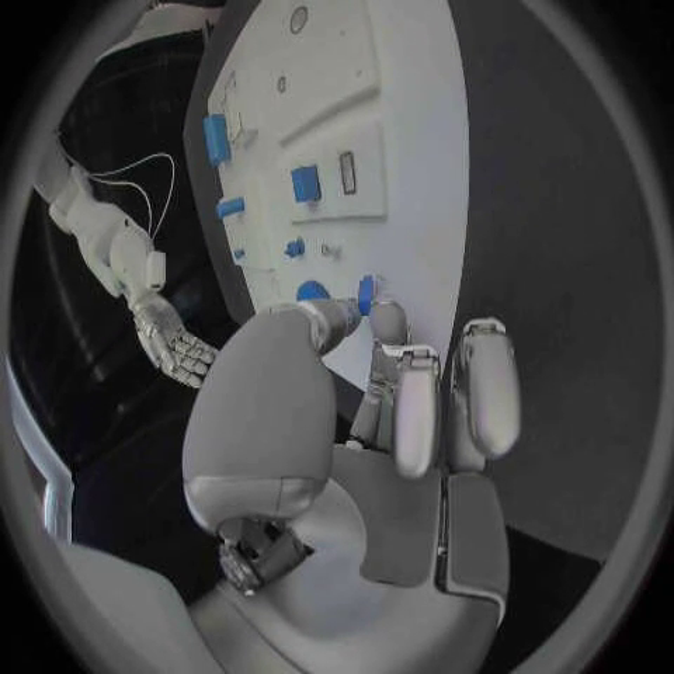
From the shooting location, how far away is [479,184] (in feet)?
0.238

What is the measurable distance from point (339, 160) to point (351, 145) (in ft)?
0.046

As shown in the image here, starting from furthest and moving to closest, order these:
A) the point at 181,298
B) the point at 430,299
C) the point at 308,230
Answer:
1. the point at 181,298
2. the point at 308,230
3. the point at 430,299

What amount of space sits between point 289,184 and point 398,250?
116 mm

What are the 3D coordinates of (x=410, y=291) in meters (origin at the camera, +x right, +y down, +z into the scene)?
(0.053, -0.027, 0.133)

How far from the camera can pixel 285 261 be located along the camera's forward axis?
228 millimetres

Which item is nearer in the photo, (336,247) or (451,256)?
(451,256)

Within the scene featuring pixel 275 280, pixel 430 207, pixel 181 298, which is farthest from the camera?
pixel 181 298

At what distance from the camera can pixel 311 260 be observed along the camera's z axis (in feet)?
0.643

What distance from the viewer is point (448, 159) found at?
7.7cm

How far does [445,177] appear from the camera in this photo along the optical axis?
0.082 metres

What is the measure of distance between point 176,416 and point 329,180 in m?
1.104

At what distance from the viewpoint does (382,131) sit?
3.58 inches

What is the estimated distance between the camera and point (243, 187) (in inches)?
8.55

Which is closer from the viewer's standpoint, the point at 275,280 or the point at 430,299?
the point at 430,299

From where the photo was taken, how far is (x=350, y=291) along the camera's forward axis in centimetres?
17.6

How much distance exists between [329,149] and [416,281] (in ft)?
0.331

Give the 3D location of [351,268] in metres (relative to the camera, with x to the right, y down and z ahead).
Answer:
(0.011, -0.048, 0.163)

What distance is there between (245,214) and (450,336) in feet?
0.926

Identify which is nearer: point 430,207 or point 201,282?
point 430,207

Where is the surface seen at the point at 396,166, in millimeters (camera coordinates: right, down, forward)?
(36, -85, 97)

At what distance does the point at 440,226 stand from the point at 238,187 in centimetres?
28.0

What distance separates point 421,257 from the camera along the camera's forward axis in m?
0.116
